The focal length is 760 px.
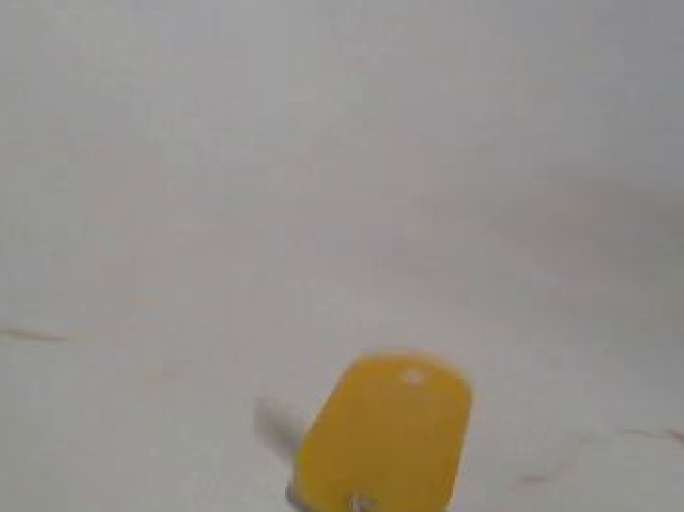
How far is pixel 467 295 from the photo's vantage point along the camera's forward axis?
0.222 m

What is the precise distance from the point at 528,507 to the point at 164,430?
0.361 feet

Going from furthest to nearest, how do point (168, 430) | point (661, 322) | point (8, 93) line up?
point (8, 93), point (168, 430), point (661, 322)

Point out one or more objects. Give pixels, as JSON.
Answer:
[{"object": "yellow tag", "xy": [386, 439]}]

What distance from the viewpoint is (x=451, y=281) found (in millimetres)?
224

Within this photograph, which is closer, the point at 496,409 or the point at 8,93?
the point at 496,409

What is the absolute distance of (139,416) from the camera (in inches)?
9.15

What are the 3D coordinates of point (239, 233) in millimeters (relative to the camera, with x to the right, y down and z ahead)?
(-33, -7, 244)

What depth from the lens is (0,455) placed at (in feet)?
0.784

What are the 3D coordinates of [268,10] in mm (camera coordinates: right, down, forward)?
(-25, -84, 269)

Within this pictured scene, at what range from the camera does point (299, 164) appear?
247mm

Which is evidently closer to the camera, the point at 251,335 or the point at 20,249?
the point at 251,335

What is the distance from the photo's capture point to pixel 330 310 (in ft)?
0.753

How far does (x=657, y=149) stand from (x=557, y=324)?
60 mm

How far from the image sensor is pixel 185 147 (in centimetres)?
25.9

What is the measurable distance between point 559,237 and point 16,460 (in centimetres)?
18.3

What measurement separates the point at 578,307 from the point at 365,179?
2.99 inches

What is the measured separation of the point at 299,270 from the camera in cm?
23.6
